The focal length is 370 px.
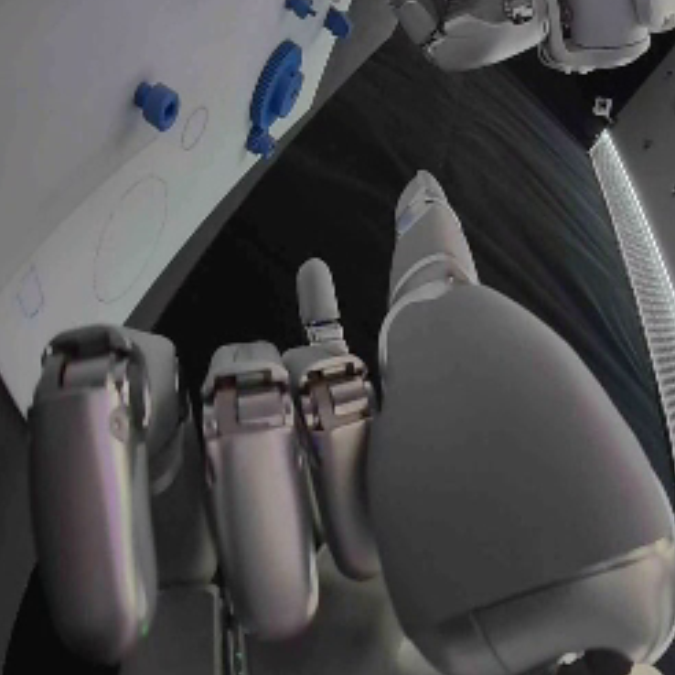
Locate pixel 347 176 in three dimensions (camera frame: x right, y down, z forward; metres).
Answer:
(0.019, -0.358, 0.993)

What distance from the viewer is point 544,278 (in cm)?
128.1

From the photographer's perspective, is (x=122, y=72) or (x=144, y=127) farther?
(x=144, y=127)

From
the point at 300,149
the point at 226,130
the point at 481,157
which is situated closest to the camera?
the point at 226,130

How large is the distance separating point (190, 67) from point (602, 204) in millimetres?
2943

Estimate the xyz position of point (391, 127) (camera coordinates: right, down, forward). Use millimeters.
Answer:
(172, -593, 1204)

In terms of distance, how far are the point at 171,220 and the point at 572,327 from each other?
1415 mm

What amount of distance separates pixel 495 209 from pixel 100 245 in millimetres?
1424

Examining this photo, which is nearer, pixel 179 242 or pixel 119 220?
pixel 119 220

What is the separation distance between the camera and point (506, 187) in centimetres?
146.1

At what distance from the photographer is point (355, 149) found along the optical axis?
106.0 centimetres

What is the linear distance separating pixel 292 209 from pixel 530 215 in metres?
1.162

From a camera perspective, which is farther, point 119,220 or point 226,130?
point 226,130

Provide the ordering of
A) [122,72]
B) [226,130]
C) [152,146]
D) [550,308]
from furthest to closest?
[550,308] → [226,130] → [152,146] → [122,72]

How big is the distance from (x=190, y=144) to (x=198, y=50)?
6.5 centimetres

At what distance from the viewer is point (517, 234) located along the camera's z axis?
4.360ft

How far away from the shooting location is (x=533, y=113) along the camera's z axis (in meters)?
2.241

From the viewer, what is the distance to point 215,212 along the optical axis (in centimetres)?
31.5

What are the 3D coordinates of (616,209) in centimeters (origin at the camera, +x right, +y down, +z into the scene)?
(194.2, -72.3, 202.2)

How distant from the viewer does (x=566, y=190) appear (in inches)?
73.61

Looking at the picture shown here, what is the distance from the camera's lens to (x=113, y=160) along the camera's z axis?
0.408 ft

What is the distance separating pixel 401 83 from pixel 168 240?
1464 mm

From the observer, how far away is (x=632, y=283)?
5.439 feet
